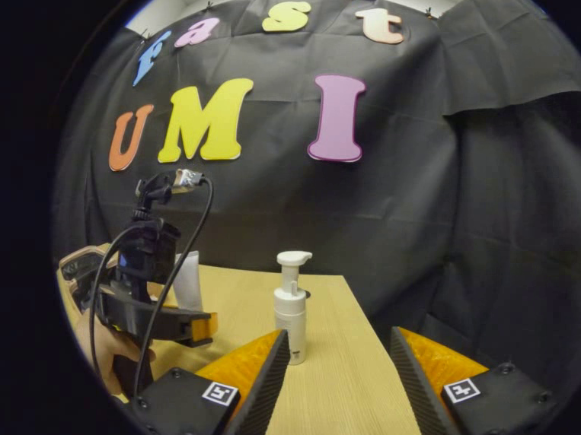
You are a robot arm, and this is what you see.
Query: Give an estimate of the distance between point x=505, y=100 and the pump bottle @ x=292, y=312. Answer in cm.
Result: About 86.1 centimeters
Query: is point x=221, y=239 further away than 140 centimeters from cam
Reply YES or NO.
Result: NO
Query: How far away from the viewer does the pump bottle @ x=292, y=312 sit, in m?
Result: About 0.352 meters
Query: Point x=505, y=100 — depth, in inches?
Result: About 18.2 inches
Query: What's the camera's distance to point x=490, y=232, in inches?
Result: About 22.9 inches
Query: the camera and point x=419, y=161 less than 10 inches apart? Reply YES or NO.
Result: NO
